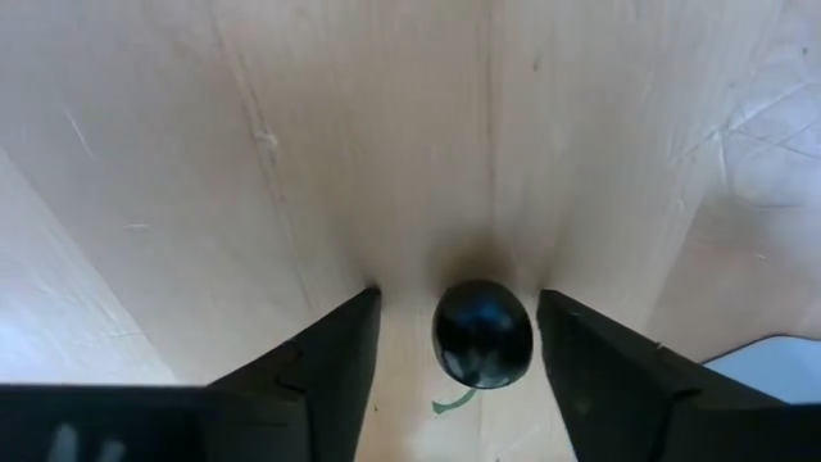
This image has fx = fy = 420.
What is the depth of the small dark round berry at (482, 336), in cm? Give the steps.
Real size: about 2.7 cm
Opposite edges: (482, 280), (482, 389)
Apparent size = 389 - 280 = 109 px
Distance from the camera = focal length * real size / apparent size = 420 * 2.7 / 109 = 10.4 cm
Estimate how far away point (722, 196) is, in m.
0.098
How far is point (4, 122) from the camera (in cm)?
7.5
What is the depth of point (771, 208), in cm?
10.1
